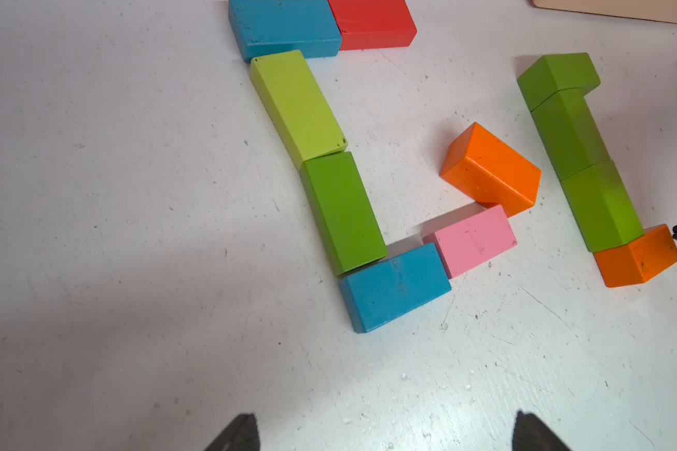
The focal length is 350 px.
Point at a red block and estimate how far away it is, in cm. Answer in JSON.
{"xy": [376, 23], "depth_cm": 23.1}
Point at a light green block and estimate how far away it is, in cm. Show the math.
Position in the image: (296, 105)
Edge pixels: (270, 55), (322, 155)
Size in pixels = √((322 − 270)² + (155 − 55)²) = 113 px
Physical size ≈ 6.1 cm
Depth = focal length × physical size ÷ size in pixels = 350 × 6.1 ÷ 113 = 18.9 cm
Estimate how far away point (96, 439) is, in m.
0.14
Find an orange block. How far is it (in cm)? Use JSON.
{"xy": [486, 168], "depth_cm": 22.1}
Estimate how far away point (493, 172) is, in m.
0.22
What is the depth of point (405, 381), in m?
0.19
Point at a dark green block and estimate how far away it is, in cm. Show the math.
Position in the image: (331, 179)
Edge pixels: (323, 156), (362, 265)
Size in pixels = √((362 − 323)² + (265 − 156)²) = 116 px
Physical size ≈ 6.0 cm
Depth = focal length × physical size ÷ size in pixels = 350 × 6.0 ÷ 116 = 18.1 cm
